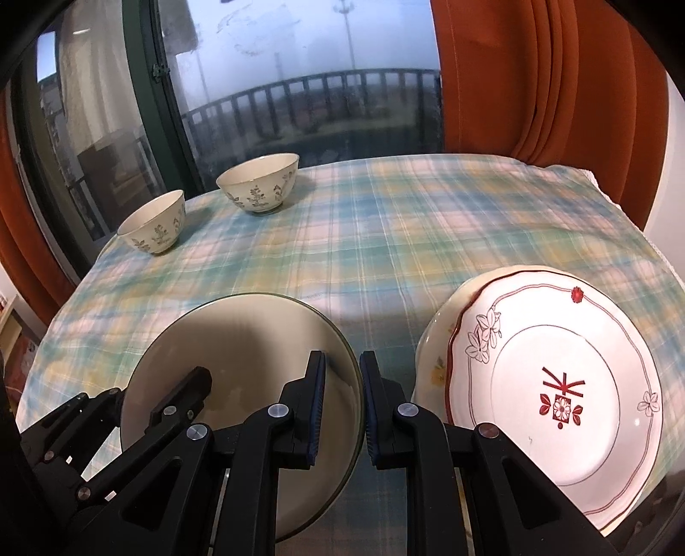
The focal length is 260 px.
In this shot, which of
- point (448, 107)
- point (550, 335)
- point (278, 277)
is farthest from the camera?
point (448, 107)

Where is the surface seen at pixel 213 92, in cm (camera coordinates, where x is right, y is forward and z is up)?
(-32.6, 47.1, 51.4)

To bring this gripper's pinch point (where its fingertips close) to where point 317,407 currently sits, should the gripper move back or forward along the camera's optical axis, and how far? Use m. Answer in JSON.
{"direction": "back", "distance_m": 0.048}

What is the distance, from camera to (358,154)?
0.631m

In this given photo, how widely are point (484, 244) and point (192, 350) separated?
288 millimetres

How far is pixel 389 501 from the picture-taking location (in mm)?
113

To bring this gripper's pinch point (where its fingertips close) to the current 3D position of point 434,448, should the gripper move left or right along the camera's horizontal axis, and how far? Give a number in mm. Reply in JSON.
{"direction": "right", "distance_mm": 25}

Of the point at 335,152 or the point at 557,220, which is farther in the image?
the point at 335,152

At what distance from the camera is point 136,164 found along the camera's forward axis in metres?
0.680

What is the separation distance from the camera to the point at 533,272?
15.1 centimetres

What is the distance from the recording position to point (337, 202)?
36.2 cm

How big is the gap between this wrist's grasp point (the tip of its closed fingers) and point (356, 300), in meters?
0.100

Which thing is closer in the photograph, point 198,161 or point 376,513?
point 376,513

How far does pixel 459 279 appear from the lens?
22.6 centimetres

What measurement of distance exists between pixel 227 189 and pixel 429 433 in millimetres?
350

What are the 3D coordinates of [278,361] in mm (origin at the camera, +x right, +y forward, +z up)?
(-36, 145, -39)

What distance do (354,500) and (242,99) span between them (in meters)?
0.762

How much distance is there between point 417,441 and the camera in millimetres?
64

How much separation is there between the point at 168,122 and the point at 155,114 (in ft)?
0.172

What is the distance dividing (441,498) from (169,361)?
148mm

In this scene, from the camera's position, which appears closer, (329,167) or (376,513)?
(376,513)

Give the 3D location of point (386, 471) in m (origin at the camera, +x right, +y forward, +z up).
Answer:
(0.027, 0.127, -0.104)

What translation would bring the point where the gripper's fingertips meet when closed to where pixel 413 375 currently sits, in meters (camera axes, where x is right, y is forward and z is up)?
(0.048, 0.039, -0.020)

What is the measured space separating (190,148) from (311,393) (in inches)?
30.83

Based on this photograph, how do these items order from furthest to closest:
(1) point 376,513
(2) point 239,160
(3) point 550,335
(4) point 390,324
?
1. (2) point 239,160
2. (4) point 390,324
3. (3) point 550,335
4. (1) point 376,513

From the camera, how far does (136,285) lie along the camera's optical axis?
29.2 centimetres

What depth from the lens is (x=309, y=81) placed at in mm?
481
